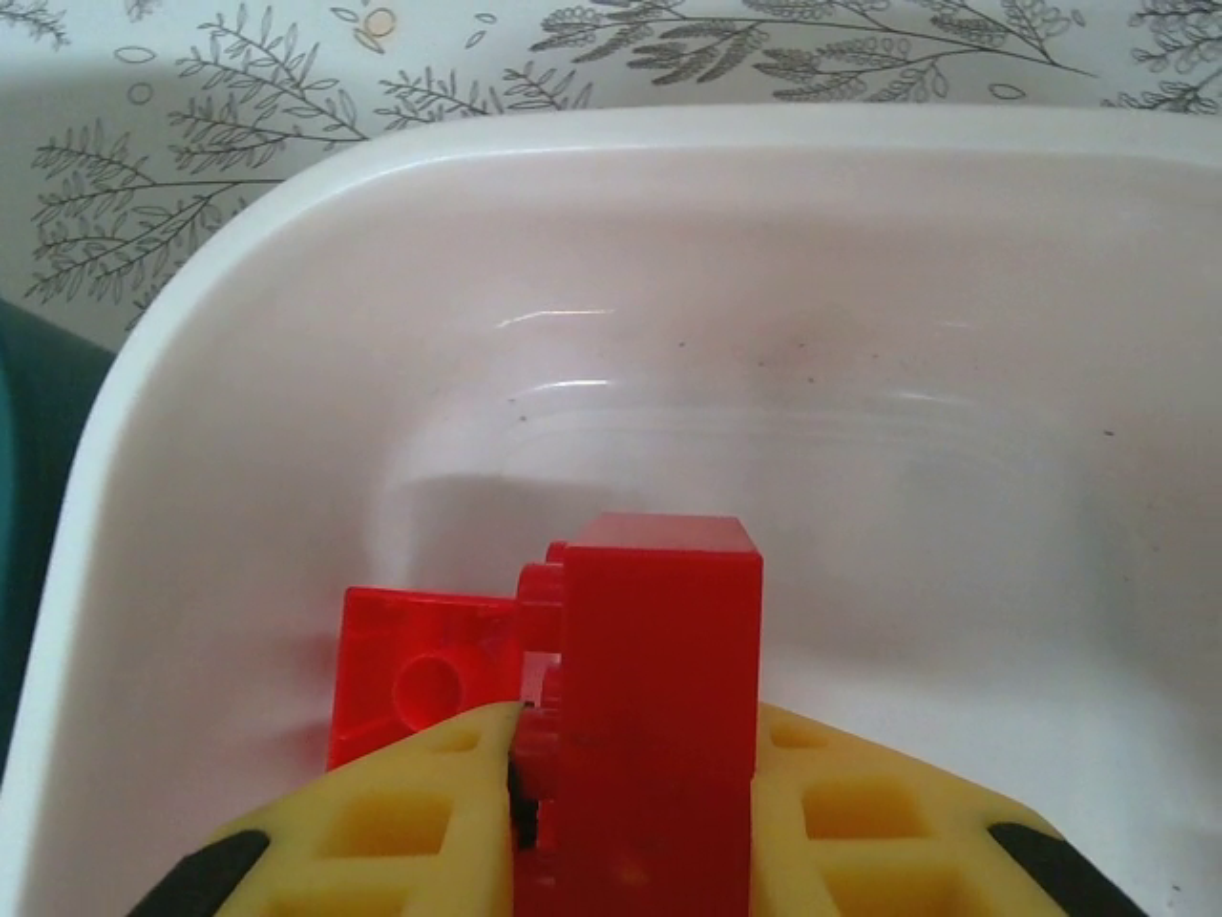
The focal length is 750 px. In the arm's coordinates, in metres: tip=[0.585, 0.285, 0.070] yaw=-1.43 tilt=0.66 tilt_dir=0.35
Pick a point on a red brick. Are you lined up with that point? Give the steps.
Red brick: pixel (659, 652)
Where the gripper would land if lowered straight down: (626, 742)
Gap right in the image ≈ 0.008 m
Gap up in the image ≈ 0.012 m
Image right, in the arm's axes = (cos(yaw), sin(yaw)) = (cos(-1.43), sin(-1.43)) = (0.140, -0.990)
Image up, in the arm's axes = (-sin(yaw), cos(yaw)) = (0.990, 0.140)
Move = gap right × image right + gap up × image up = 0.008 × (0.140, -0.990) + 0.012 × (0.990, 0.140) = (0.013, -0.006) m
Goal = tip + move = (0.585, 0.285) + (0.013, -0.006) = (0.598, 0.279) m
Distance to move = √(0.013² + (-0.006)²) = 0.014 m
Lined up (within 0.02 m)? 0.014 < 0.02, so yes
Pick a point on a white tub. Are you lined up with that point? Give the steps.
White tub: pixel (631, 144)
Where the gripper would land if lowered straight down: (626, 742)
Gap right in the image ≈ 0.005 m
Gap up in the image ≈ 0.070 m
Image right, in the arm's axes = (cos(yaw), sin(yaw)) = (cos(-1.43), sin(-1.43)) = (0.140, -0.990)
Image up, in the arm's axes = (-sin(yaw), cos(yaw)) = (0.990, 0.140)
Move = gap right × image right + gap up × image up = 0.005 × (0.140, -0.990) + 0.070 × (0.990, 0.140) = (0.070, 0.005) m
Goal = tip + move = (0.585, 0.285) + (0.070, 0.005) = (0.655, 0.290) m
Distance to move = √(0.070² + 0.005²) = 0.070 m
Lined up (within 0.02 m)? 0.070 ≥ 0.02, so no
